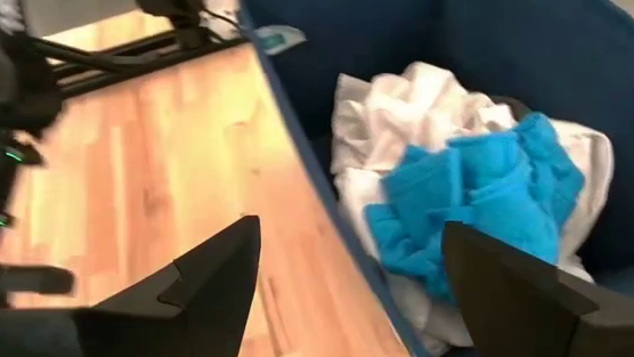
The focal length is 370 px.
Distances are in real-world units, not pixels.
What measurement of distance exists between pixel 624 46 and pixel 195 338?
0.40 metres

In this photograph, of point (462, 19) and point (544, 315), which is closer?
point (544, 315)

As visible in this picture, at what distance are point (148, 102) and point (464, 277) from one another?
2.186 ft

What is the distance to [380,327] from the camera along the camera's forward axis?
448mm

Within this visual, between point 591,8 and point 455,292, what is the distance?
355 millimetres

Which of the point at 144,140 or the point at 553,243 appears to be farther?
the point at 144,140

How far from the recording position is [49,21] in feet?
6.38

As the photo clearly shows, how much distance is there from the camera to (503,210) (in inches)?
9.76

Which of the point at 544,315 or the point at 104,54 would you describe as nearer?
the point at 544,315

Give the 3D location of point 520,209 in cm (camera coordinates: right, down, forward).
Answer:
(13.7, 2.1, 24.6)

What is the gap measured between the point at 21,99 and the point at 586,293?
41.7 cm

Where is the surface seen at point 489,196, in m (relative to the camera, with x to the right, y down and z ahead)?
(0.118, 0.012, 0.250)

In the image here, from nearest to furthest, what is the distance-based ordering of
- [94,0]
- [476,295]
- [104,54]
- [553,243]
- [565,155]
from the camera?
[476,295]
[553,243]
[565,155]
[104,54]
[94,0]

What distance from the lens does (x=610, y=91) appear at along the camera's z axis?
0.33 meters

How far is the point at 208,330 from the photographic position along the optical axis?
0.07 meters

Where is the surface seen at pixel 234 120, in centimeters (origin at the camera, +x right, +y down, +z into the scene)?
(-13.7, -9.6, 61.1)

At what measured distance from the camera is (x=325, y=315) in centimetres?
46.0

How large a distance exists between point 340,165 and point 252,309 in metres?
0.21

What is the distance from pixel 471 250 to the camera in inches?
3.51

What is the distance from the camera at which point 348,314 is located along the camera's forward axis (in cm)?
45.8

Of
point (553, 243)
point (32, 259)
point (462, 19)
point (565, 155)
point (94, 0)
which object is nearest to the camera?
point (553, 243)

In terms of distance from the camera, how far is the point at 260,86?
63.9 centimetres

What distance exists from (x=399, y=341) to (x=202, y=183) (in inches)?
13.85
